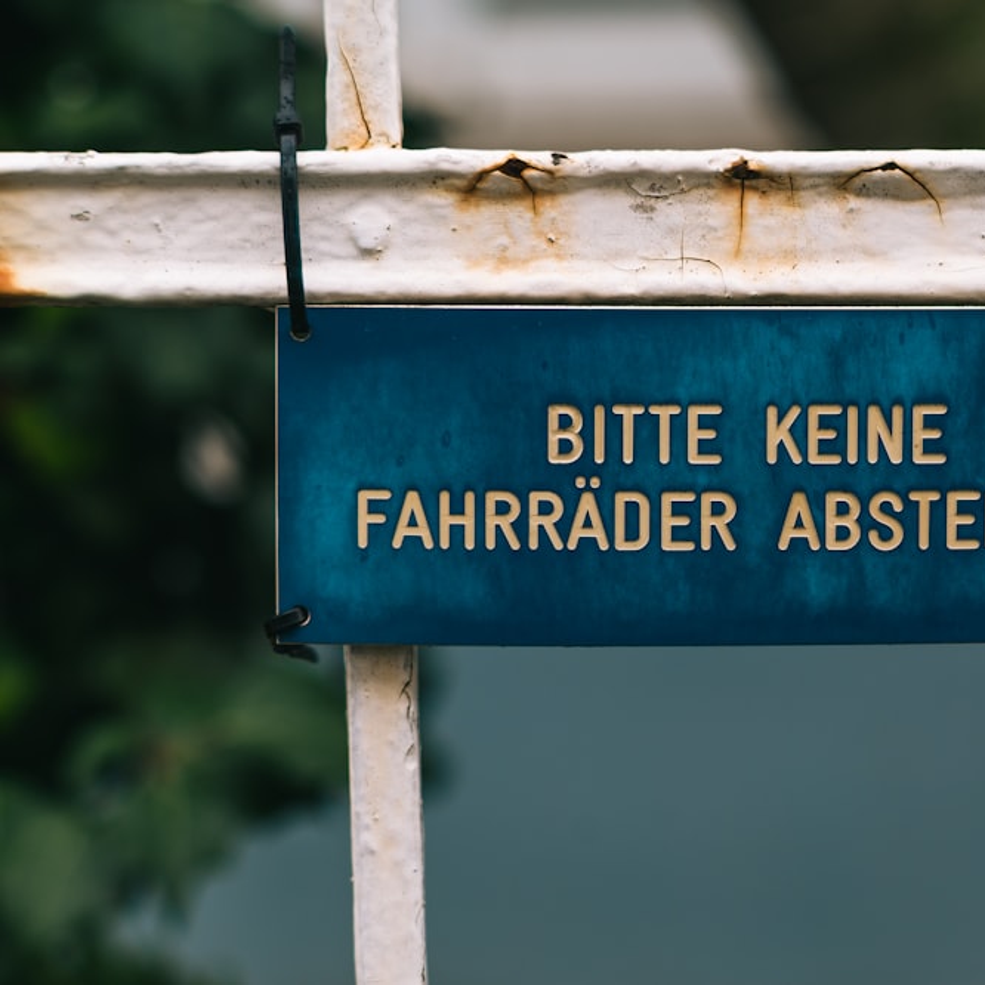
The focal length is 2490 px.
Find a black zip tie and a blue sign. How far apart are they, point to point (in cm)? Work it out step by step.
Black zip tie: at (289, 182), depth ≈ 54.3 cm
Blue sign: at (737, 478), depth ≈ 54.7 cm
Difference across the image ≈ 11.7 cm
Depth difference = 54.7 − 54.3 = 0.4 cm
Distance = √(difference across the image² + depth difference²) = √(11.7² + 0.4²) = 11.7 cm
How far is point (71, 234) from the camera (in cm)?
55.6
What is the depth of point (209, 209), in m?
0.551
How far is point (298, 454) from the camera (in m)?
0.547
